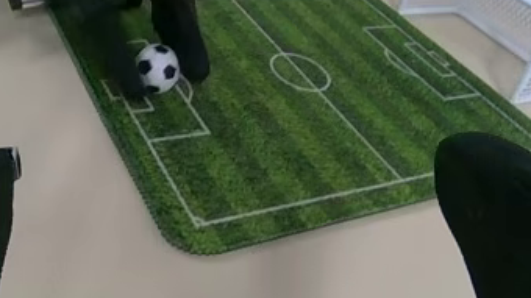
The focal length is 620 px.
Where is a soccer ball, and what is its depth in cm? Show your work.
Location: (156, 60)
Edge pixels: (157, 46), (157, 92)
Apparent size = 92 - 46 = 46 px
Real size ≈ 2.1 cm
Distance from the camera = focal length · real size / apparent size = 620 · 2.1 / 46 = 28.3 cm
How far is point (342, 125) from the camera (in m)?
0.296
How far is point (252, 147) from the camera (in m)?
0.269
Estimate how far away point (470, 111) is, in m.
0.332
